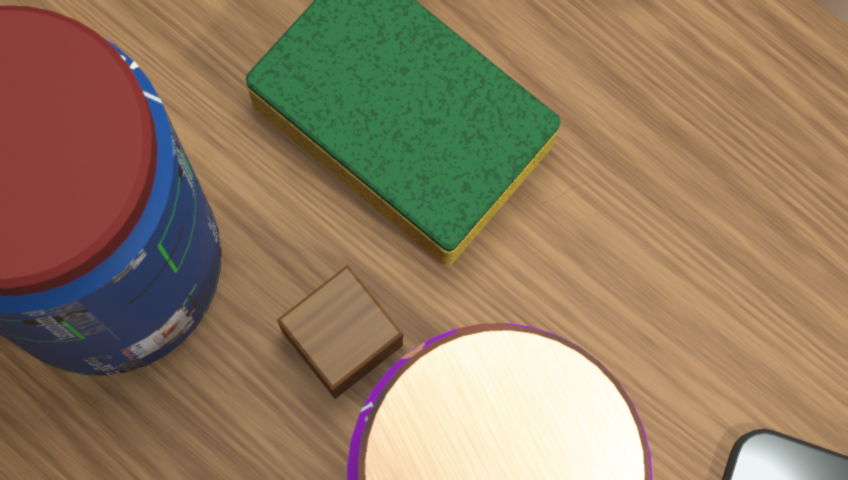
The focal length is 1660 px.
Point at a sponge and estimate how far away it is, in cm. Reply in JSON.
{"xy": [404, 116], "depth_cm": 54.6}
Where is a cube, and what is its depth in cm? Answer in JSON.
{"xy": [341, 331], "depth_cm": 53.4}
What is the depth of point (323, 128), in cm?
54.5
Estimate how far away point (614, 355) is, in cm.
56.3
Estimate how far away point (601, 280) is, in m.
0.568
